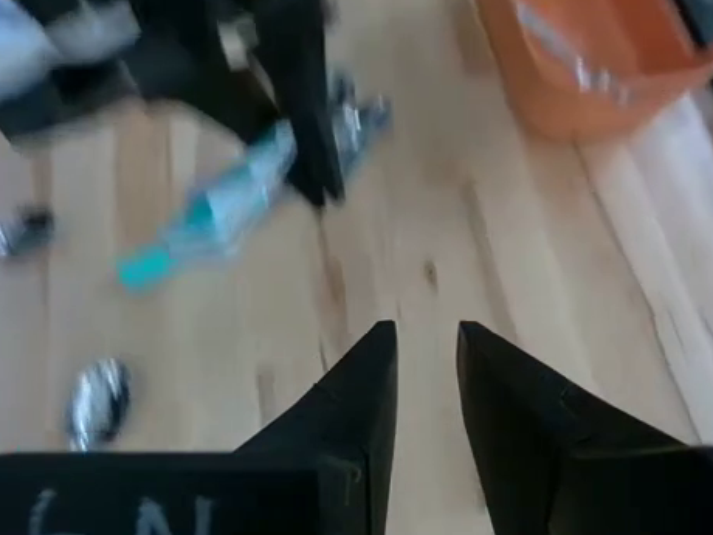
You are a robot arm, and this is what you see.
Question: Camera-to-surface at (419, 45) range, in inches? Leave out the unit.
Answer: 16.5

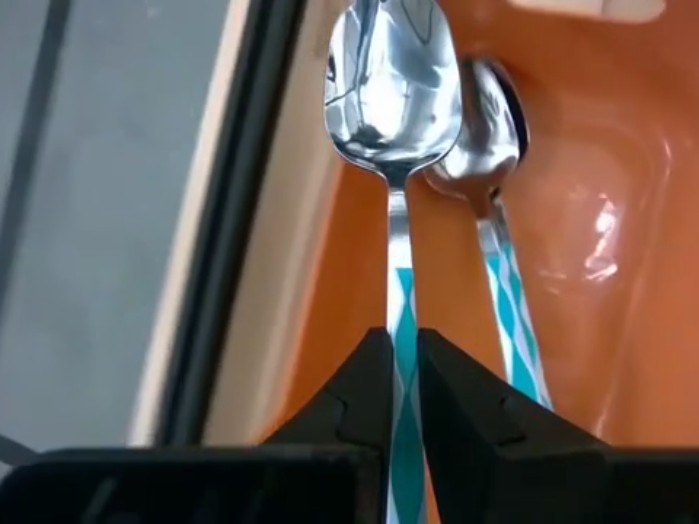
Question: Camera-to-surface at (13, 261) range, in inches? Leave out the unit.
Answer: 51.4

